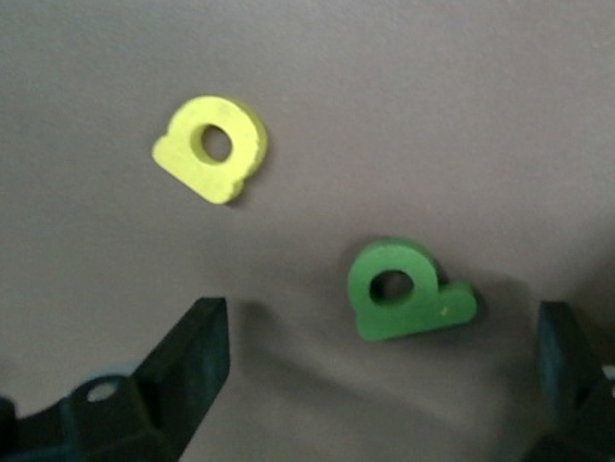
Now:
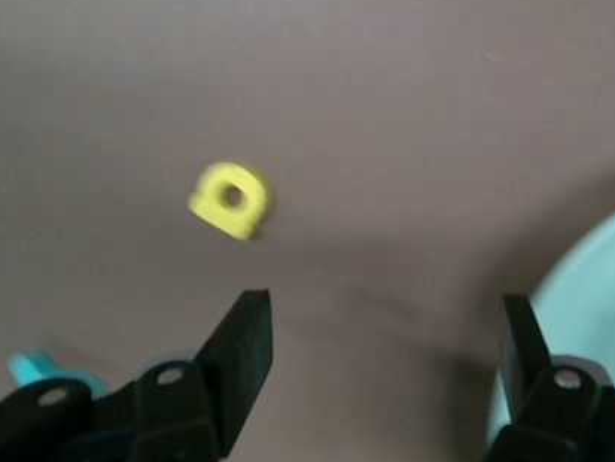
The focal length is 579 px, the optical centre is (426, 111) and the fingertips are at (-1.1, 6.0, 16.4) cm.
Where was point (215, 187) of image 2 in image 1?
[193, 129]
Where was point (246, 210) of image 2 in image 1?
[232, 166]
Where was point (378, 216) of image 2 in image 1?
[420, 193]
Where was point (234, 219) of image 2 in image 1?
[214, 177]
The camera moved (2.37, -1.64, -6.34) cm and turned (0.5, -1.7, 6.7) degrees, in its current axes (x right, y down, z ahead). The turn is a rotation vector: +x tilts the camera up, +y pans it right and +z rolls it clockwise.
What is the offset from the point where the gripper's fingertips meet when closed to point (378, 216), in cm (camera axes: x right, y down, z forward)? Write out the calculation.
In image 1: (420, 193)
Lens distortion: small
Corrected for the turn = (420, 193) rotated by (-0.5, 1.7, -6.7) degrees = (447, 197)
Disparity in x = 447 - 378 = 69 px
Pixels from centre = 447 - 426 = 21 px
Depth = (focal length * move right - pixels from centre * move ahead) / disparity = (579 * 2.37 - 21 * (-6.34)) / 69 = (1372.23 - (-133.14)) / 69 = 1505.37 / 69 = 21.8 cm
Right of the camera = (x - centre x) * depth / focal length = (378 - 426) * 21.8 / 579 = -1.8 cm
Down from the camera = (y - centre y) * depth / focal length = (216 - 111) * 21.8 / 579 = 4.0 cm
From the fingertips = (right, down, depth) - fingertips = (-1.8, 4.0, 21.8) - (-1.1, 6.0, 16.4) = (-0.7, -2.0, 5.4) cm
If I closed now, would that point be between the fingertips? no
